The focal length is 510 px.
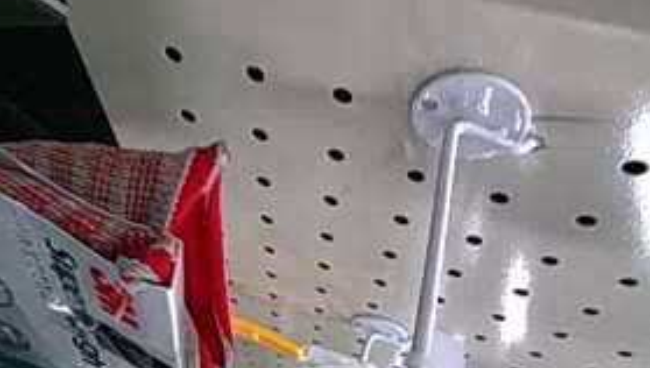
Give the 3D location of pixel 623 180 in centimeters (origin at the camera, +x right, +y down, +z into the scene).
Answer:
(8.9, -0.1, 15.4)

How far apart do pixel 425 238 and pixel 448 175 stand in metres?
0.073

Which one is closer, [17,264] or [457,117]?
[17,264]

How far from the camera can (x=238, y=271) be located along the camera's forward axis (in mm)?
290

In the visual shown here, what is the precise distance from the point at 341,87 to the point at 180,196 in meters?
0.078

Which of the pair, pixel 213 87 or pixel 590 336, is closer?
pixel 213 87

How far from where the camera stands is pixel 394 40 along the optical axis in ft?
0.455

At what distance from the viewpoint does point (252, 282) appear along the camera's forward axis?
29.9cm

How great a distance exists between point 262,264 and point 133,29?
5.84 inches

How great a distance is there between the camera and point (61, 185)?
96mm

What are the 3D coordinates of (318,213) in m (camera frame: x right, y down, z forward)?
(-0.003, 0.013, 0.217)

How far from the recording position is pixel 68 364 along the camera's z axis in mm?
129

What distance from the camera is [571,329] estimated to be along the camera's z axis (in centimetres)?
23.3

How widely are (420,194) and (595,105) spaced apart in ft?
0.219

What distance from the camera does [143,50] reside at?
169mm

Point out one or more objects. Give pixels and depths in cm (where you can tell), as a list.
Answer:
- hook [436,238]
- gloves [126,189]: 9.6 cm

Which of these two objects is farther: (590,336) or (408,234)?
(590,336)

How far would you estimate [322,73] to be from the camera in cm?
15.5
